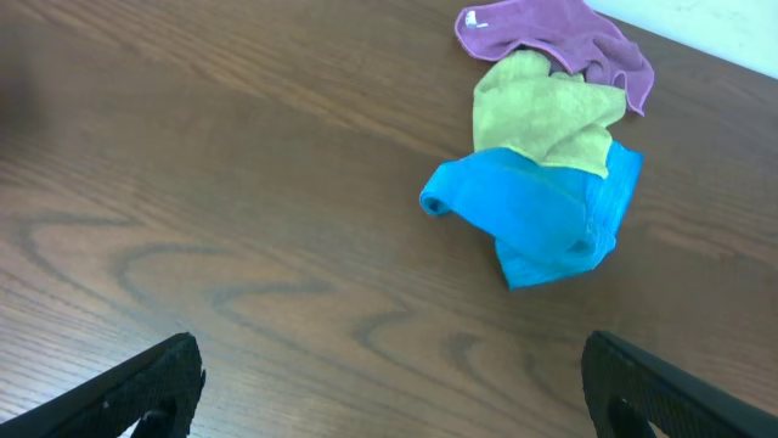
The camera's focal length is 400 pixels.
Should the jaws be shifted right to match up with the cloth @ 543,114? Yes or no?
yes

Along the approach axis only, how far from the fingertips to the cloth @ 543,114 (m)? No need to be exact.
0.39m

